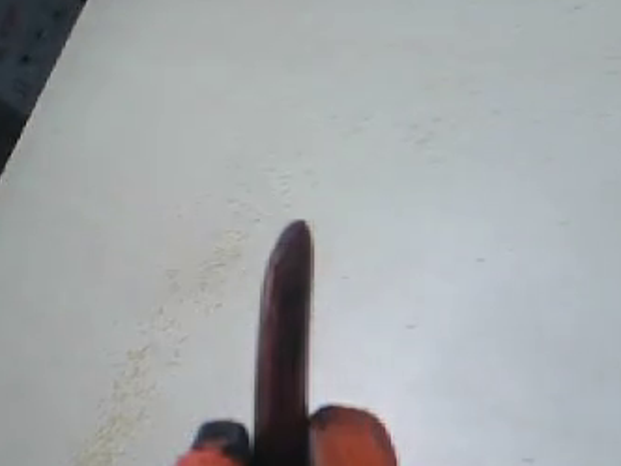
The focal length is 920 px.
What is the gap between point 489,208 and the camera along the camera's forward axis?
414mm

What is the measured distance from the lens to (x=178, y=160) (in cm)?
63.7

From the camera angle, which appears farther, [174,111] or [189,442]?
[174,111]

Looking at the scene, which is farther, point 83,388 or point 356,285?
point 83,388

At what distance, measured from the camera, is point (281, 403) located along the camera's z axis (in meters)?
0.113

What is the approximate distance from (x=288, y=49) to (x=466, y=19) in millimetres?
146

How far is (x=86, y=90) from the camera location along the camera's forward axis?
2.651ft

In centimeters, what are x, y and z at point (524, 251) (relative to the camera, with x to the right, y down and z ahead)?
(8.9, 0.8, 39.0)

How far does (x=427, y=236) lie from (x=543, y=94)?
82 mm

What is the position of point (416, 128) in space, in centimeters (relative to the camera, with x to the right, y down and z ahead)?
(5.3, -5.3, 46.9)

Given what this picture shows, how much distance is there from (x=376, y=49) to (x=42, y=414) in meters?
0.345

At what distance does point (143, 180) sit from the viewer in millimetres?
666

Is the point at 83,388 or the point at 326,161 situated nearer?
the point at 326,161

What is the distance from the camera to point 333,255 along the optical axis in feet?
1.567

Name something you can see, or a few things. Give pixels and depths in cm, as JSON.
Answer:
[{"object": "handle", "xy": [287, 319], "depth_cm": 11.7}]

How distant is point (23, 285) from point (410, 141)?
413 millimetres

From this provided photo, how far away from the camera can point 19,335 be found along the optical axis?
0.719 metres

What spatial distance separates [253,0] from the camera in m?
0.645
